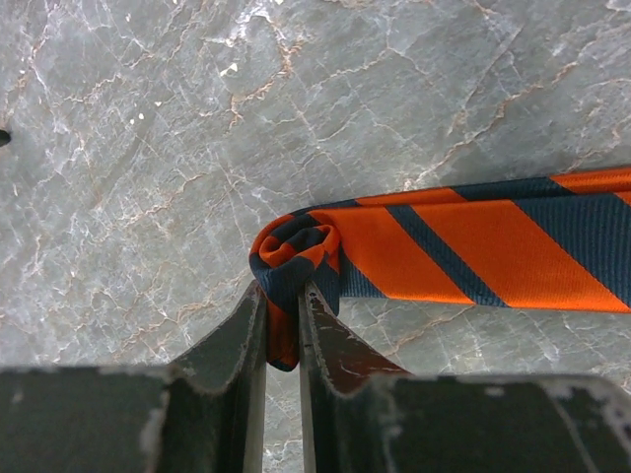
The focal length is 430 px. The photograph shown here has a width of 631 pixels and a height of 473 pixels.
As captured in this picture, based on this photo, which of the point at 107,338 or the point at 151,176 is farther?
the point at 107,338

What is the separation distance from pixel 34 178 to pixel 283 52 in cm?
19.4

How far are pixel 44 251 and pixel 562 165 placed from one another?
0.951ft

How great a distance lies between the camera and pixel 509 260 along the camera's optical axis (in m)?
0.132

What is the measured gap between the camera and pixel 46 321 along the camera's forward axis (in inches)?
11.35

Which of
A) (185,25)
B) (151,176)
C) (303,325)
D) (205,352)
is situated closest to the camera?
(205,352)

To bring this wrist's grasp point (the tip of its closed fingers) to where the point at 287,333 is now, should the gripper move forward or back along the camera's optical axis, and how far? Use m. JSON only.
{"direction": "back", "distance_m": 0.025}

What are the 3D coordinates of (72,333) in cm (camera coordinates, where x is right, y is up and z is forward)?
(-16.4, -6.5, 27.5)

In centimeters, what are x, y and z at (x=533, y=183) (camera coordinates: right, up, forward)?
(6.5, 1.6, 13.1)

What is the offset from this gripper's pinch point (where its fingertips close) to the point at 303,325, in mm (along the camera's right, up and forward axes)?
(8, -4, -39)

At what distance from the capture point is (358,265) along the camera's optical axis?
0.513 ft

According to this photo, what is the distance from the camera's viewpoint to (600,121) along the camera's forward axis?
12.4 cm

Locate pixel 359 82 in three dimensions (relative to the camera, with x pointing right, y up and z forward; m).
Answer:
(0.015, 0.055, 0.152)

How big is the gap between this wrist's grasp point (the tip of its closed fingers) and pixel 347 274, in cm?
2.6

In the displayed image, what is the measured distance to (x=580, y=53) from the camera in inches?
4.83

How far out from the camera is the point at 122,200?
0.223m

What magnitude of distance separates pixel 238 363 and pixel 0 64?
27.8cm

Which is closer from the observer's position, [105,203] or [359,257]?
[359,257]

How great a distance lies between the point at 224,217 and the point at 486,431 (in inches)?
6.77

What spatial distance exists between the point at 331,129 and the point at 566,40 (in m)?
0.076

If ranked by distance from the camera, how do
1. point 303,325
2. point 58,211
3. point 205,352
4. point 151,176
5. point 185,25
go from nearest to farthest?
point 205,352 < point 303,325 < point 185,25 < point 151,176 < point 58,211

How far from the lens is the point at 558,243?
0.126 meters

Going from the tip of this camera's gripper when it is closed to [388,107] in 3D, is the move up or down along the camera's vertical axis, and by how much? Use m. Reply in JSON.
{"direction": "up", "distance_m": 0.064}

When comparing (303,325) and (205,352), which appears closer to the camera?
(205,352)

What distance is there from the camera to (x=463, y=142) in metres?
0.141

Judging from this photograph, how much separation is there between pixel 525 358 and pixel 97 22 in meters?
0.238

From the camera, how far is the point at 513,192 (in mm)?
134
